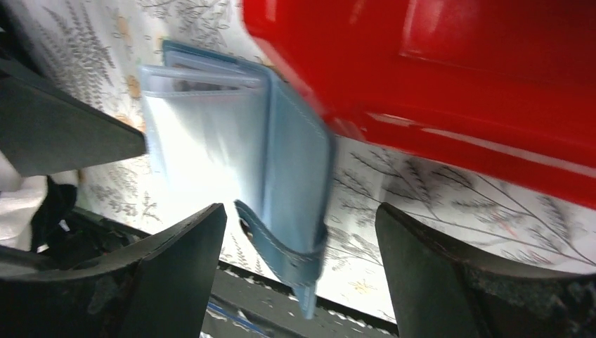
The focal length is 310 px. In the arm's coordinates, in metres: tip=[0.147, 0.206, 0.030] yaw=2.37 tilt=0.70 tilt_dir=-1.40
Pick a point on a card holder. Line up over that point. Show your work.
Card holder: pixel (278, 170)
Going straight down, the gripper lands at: (326, 186)
Offset right in the image ≈ -0.023 m
Offset up in the image ≈ 0.008 m
Image right, in the arm's axes = (cos(yaw), sin(yaw)) = (cos(2.37), sin(2.37)) = (-0.717, 0.697)
Image up, in the arm's axes = (-sin(yaw), cos(yaw)) = (-0.697, -0.717)
Move = offset right * image right + offset up * image up = -0.023 * (-0.717, 0.697) + 0.008 * (-0.697, -0.717) = (0.011, -0.022) m
Goal = tip + move = (0.147, 0.206) + (0.011, -0.022) = (0.158, 0.184) m
Length of the move = sqrt(0.011^2 + (-0.022)^2) = 0.025 m
Lined up before moving (within 0.02 m)? 0.025 >= 0.02, so no
